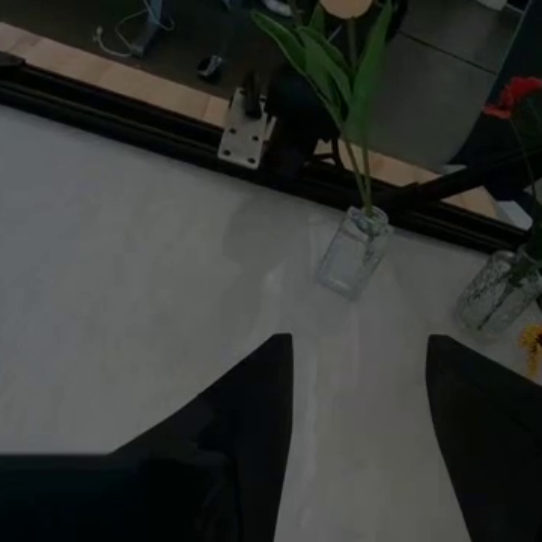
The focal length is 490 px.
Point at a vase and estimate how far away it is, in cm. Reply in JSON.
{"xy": [356, 250], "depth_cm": 48.5}
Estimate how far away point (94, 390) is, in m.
0.357
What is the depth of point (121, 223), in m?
0.478
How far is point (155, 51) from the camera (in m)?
2.563
